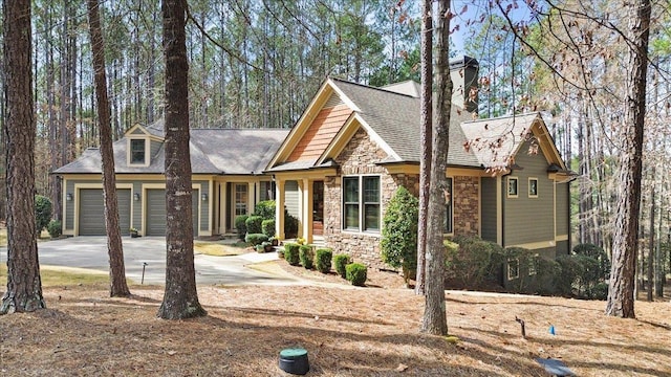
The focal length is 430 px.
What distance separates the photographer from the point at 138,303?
6.40m

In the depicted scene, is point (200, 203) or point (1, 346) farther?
point (200, 203)

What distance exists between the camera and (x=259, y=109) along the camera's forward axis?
110 ft

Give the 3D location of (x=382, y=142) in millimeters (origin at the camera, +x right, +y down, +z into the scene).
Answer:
(1266, -1238, 11672)

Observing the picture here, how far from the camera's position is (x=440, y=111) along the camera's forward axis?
16.3 feet

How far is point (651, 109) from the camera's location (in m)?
9.28

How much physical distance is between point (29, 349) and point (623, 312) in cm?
776

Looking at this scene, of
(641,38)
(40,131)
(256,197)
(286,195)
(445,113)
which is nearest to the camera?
(445,113)

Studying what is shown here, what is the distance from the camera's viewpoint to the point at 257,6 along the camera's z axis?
8.37 meters

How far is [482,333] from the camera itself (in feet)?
17.5

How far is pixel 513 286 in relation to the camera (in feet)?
42.7

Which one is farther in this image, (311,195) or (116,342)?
(311,195)

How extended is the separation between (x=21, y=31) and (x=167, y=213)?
2983 millimetres

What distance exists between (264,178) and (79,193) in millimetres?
8054

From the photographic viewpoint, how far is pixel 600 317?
656cm

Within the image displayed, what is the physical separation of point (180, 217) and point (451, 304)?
4.81 m

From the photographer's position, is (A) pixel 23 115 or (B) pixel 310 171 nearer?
(A) pixel 23 115

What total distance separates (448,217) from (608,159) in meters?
9.69

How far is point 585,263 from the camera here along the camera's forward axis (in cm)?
1537

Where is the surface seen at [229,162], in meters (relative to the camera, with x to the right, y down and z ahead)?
(-5.07, -1.22, 20.50)

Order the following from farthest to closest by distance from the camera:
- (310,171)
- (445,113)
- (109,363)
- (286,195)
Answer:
(286,195) → (310,171) → (445,113) → (109,363)

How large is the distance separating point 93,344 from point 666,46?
16.4 meters

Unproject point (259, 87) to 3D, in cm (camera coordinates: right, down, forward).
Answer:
(-557, -741, 3148)
